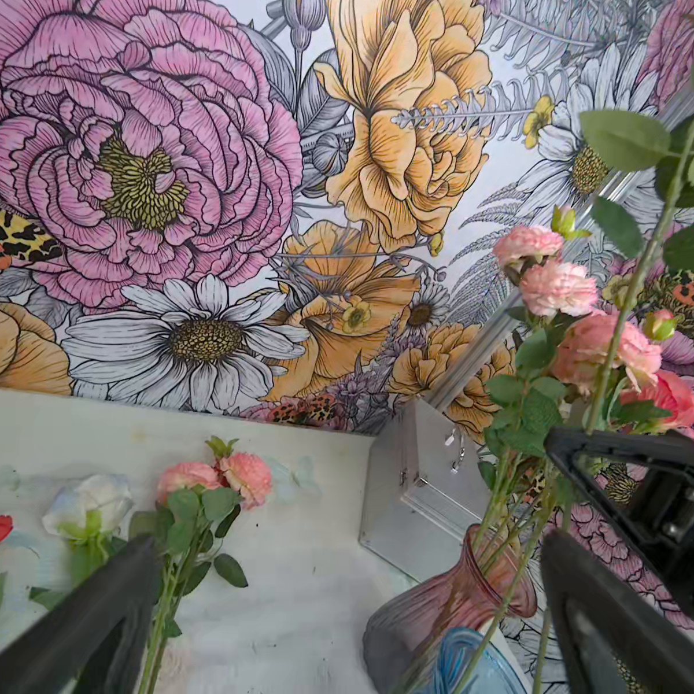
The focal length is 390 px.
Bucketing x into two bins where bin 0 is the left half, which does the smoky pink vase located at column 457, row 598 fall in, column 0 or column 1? Column 1
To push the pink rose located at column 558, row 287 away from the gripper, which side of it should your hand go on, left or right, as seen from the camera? Left
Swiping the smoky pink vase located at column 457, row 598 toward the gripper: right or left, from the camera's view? Left
